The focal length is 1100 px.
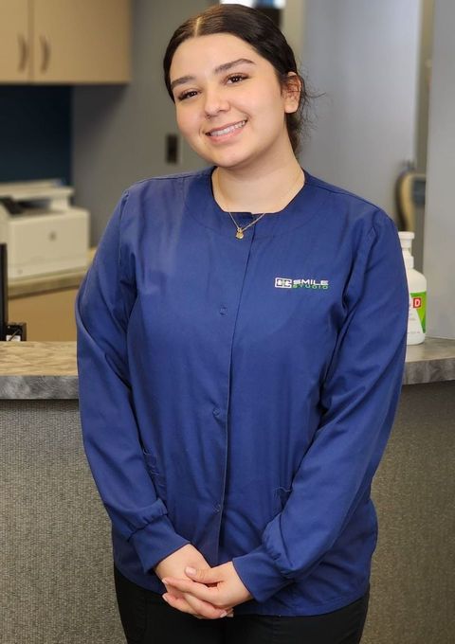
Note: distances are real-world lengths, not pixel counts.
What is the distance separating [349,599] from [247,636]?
155 mm

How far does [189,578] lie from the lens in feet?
4.94

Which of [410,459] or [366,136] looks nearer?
[410,459]

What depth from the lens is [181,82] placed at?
154cm

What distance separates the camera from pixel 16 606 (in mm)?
2031

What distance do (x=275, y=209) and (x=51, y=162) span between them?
3.30 meters

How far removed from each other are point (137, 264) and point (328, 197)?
288 millimetres

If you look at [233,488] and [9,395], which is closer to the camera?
[233,488]

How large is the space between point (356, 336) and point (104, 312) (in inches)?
14.5

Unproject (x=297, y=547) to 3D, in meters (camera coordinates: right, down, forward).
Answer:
(0.09, 0.30, 1.47)

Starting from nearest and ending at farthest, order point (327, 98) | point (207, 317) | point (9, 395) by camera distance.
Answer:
point (207, 317) < point (9, 395) < point (327, 98)

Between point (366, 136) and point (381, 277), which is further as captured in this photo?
point (366, 136)

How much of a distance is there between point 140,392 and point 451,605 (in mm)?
1011

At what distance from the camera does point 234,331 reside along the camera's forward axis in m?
1.49

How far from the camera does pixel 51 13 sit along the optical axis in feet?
13.3

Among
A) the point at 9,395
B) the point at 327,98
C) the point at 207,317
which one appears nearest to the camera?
the point at 207,317

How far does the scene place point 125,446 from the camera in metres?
1.56

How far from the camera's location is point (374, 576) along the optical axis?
2127mm

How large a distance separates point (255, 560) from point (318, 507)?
112mm

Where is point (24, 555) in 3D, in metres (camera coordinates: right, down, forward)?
(-0.37, 0.43, 2.01)

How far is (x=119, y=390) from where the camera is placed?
1.58 metres

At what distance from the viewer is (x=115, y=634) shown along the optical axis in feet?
6.82

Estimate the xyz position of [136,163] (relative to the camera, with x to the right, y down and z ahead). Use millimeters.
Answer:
(-373, -648, 4500)
